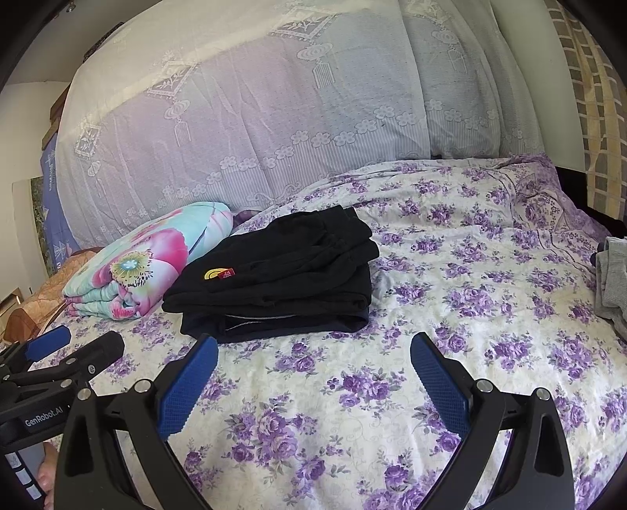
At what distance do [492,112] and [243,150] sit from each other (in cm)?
73.6

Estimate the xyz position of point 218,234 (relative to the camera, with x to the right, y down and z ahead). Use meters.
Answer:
(-0.253, -0.084, 0.592)

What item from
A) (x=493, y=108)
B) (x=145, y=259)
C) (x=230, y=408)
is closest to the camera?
(x=230, y=408)

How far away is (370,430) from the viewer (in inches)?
5.84

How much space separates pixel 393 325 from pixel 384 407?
110 millimetres

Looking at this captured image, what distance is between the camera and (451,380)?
70 millimetres

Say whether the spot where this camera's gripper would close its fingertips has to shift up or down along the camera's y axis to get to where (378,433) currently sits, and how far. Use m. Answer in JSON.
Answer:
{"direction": "down", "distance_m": 0.087}

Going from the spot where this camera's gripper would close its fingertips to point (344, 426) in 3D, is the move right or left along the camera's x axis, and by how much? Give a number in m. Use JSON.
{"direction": "right", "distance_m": 0.021}

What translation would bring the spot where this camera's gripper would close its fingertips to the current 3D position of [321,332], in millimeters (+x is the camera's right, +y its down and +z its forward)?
(7, 38, 141)

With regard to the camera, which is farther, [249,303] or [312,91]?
[312,91]

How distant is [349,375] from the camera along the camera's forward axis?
8.04 inches

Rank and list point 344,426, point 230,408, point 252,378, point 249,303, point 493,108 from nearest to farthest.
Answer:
point 344,426 → point 230,408 → point 252,378 → point 249,303 → point 493,108

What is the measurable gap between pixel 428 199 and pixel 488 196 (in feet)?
0.482

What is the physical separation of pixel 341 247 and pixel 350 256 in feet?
0.052

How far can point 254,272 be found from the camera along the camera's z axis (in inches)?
11.23

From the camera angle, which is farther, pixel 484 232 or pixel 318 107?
pixel 318 107

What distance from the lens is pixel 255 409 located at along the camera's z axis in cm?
18.5

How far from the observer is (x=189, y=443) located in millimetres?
149

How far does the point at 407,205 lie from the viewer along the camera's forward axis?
18.80 inches

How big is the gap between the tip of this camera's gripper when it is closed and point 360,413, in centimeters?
9.4

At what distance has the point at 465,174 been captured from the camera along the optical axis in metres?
0.472

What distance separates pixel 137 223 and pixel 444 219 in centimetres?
97.2

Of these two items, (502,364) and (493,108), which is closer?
(502,364)

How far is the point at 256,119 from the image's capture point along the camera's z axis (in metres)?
0.559

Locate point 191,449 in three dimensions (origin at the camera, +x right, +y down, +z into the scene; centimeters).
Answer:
(-10.8, 15.9, 14.4)

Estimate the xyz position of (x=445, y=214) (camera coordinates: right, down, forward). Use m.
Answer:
(0.272, -0.109, 0.443)

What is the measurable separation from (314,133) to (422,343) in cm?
59.1
